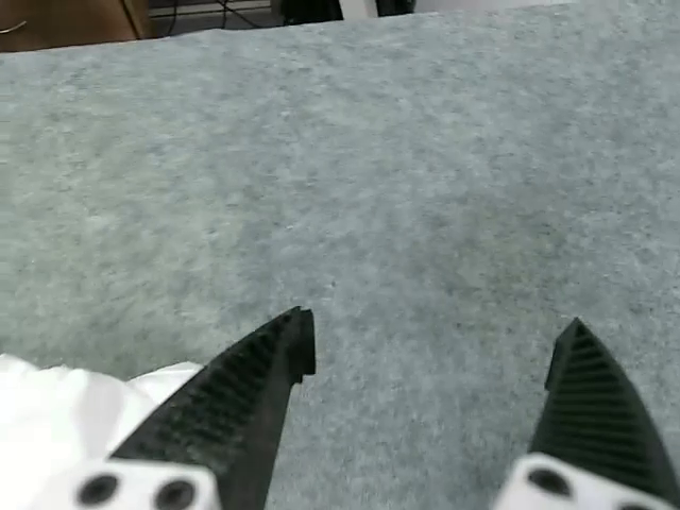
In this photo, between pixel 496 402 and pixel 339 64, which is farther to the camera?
pixel 339 64

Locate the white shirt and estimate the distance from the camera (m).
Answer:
(64, 397), 0.223 m

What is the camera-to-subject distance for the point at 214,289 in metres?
0.244

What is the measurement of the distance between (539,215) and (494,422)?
0.106 metres

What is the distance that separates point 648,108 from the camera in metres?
0.270

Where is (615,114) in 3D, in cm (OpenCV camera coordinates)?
(15.7, -7.5, 26.9)

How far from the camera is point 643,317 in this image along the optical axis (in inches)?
9.16

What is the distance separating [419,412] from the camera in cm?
22.1

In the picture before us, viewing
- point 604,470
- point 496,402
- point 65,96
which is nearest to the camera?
point 604,470

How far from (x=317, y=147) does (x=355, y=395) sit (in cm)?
13.3

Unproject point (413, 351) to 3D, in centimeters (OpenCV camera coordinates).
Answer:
(3.8, 4.9, 23.0)

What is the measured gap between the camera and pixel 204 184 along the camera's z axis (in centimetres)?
26.2

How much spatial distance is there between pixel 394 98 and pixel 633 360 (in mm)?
181

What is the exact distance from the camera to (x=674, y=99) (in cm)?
27.1

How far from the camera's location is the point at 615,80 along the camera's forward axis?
27.9 centimetres

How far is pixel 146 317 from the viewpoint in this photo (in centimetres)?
24.3

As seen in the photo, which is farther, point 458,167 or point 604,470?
point 458,167

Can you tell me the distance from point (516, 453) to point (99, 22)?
0.984 m
